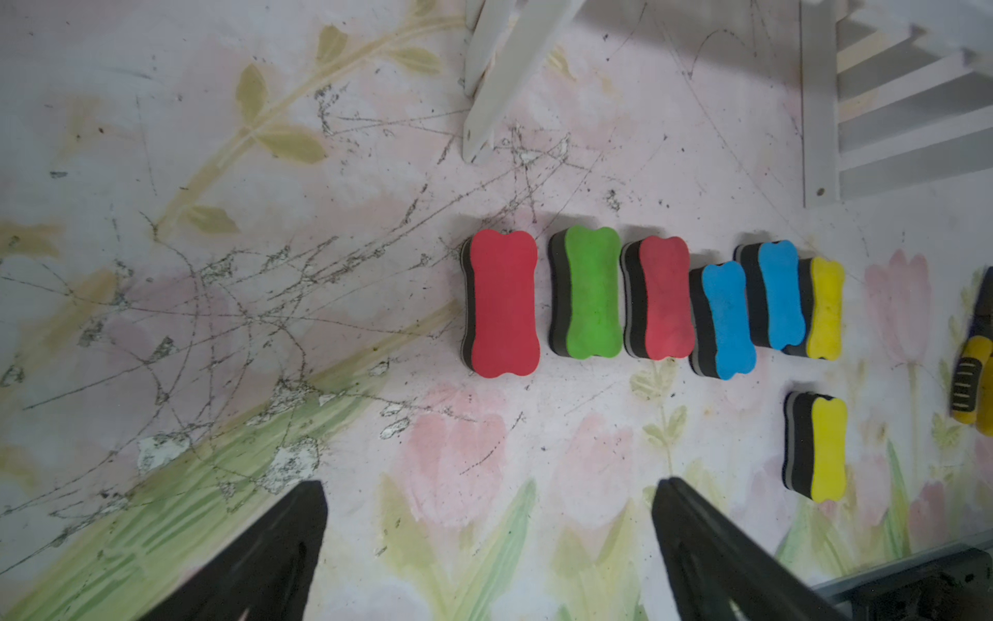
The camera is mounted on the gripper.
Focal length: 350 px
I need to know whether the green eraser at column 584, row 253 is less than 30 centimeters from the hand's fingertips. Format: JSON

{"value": true}

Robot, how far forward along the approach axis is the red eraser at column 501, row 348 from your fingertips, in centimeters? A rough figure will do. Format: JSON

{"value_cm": 9}

